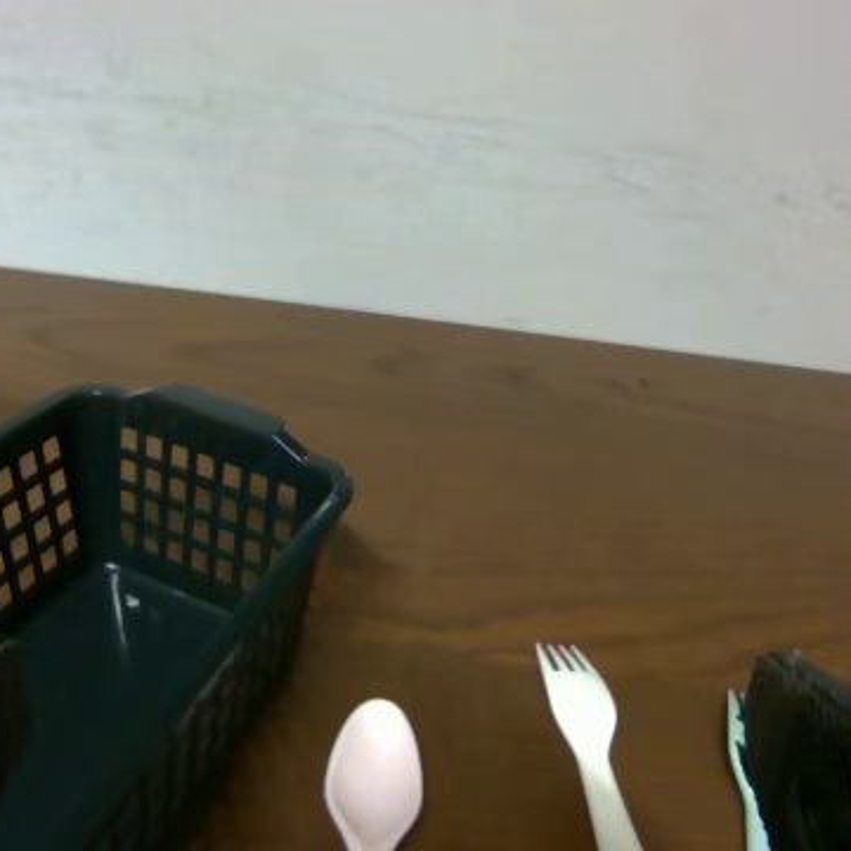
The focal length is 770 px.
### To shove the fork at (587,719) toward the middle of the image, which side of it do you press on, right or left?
right

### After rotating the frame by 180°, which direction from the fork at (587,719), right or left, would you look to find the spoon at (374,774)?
right

